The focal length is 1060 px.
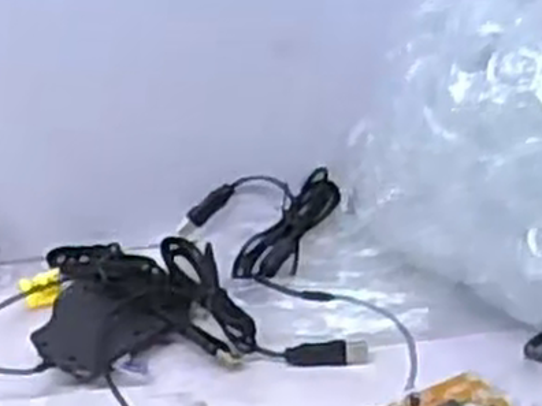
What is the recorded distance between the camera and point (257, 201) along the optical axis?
0.704 meters

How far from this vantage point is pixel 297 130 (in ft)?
2.330

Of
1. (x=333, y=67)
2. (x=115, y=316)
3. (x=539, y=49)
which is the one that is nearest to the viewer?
(x=539, y=49)

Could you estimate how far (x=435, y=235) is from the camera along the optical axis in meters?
0.614

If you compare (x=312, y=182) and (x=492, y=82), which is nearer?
(x=492, y=82)

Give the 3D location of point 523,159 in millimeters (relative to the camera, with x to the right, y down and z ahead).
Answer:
(128, -22, 560)

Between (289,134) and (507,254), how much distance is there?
0.187 m

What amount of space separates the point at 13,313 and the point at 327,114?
0.784 feet

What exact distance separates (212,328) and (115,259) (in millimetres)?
87

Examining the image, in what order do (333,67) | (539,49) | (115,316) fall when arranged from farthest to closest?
(333,67)
(115,316)
(539,49)

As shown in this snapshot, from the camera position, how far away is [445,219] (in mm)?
603

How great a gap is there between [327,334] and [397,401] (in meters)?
0.062

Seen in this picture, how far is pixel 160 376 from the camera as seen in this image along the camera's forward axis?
593mm

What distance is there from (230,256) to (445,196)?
0.150 meters

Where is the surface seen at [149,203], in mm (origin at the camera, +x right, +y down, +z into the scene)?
(-83, 0, 725)

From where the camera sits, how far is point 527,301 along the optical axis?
0.599 m

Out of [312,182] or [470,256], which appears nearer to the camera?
[470,256]

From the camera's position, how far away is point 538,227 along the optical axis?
1.861 ft

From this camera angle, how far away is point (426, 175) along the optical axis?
1.966 feet

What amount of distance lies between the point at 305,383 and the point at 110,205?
0.697ft

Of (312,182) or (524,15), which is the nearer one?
(524,15)

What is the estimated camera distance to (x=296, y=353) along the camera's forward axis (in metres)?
0.608

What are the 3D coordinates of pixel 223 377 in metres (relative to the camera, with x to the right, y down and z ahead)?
(-0.027, 0.099, 0.598)
